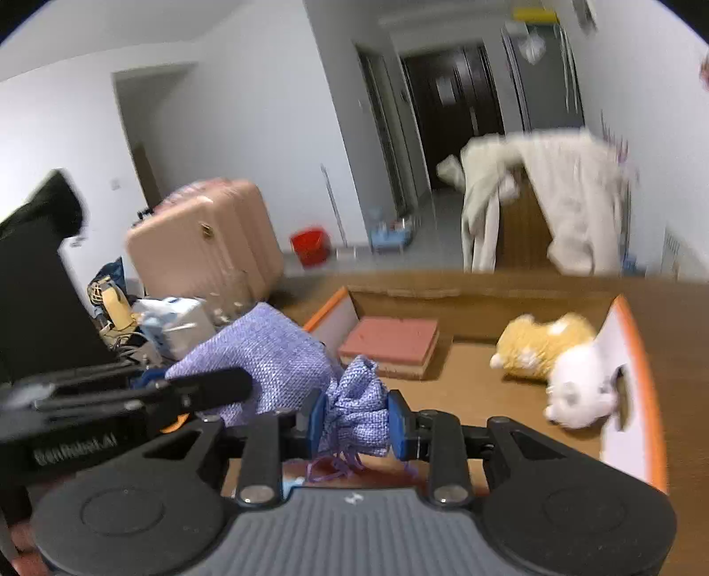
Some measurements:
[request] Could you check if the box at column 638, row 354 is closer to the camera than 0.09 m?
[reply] No.
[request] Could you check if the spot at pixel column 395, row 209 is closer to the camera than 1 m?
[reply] No.
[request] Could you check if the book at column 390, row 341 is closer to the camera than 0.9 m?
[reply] Yes.
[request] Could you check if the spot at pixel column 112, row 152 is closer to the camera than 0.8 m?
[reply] No.
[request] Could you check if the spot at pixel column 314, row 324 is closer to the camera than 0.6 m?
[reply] Yes.
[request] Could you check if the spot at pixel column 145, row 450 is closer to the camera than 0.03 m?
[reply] No.
